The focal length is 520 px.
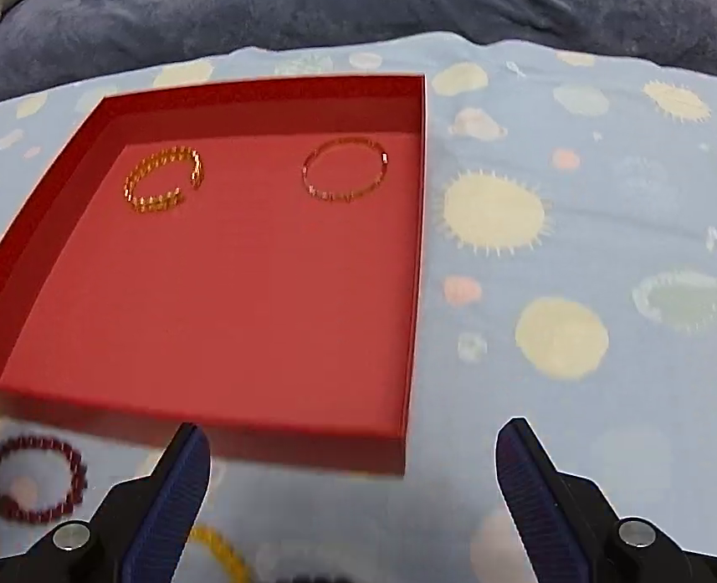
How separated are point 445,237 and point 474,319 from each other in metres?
0.056

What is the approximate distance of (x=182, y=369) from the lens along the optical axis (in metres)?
0.247

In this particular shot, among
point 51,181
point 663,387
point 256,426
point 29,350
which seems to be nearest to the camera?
point 256,426

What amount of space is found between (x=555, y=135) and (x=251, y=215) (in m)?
0.216

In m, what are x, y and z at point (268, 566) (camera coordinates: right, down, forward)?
(-0.036, 0.111, 0.187)

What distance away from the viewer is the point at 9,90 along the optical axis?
2.730 feet

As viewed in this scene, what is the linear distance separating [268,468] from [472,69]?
13.07 inches

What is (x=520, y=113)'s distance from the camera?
1.163ft

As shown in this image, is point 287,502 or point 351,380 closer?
point 287,502

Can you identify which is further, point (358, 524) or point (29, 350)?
point (29, 350)

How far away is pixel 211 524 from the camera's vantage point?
0.652 feet

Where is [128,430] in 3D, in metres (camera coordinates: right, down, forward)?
(-0.099, 0.060, 0.203)

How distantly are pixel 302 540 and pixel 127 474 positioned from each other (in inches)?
3.51

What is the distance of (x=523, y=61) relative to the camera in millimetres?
399

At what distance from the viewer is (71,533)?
70mm

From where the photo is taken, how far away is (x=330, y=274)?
276 mm

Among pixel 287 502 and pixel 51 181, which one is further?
pixel 51 181

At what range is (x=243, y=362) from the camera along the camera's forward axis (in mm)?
247

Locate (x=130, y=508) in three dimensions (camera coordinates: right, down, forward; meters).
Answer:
(-0.040, 0.038, 0.080)

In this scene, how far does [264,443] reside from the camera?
0.621 ft

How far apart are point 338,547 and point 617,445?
0.128 meters

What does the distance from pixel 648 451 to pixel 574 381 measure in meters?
0.049

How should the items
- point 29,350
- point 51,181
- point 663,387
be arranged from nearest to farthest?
point 663,387
point 29,350
point 51,181
